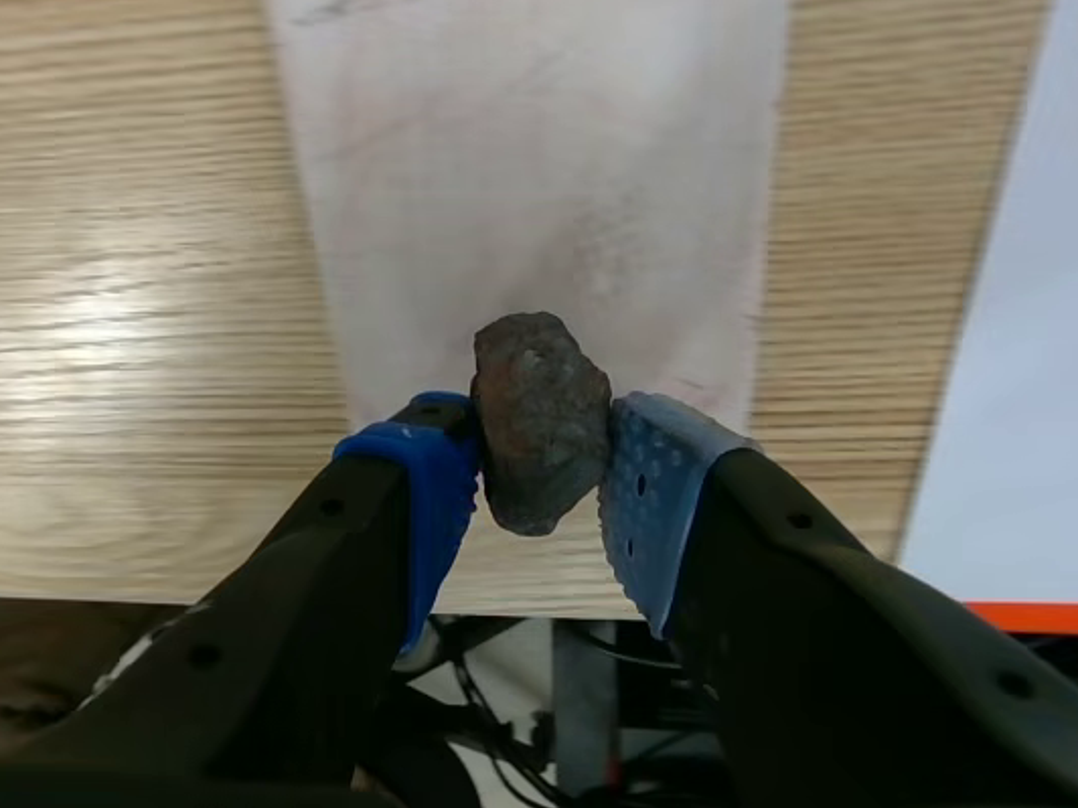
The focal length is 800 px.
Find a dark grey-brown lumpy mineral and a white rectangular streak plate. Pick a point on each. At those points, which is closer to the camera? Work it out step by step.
Dark grey-brown lumpy mineral: pixel (540, 422), depth ≈ 12.8 cm
White rectangular streak plate: pixel (546, 142), depth ≈ 10.4 cm
Compare the depths: 10.4 < 12.8
Closer to the camera: white rectangular streak plate
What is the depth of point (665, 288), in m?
0.11
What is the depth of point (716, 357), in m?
0.12
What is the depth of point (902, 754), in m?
0.08
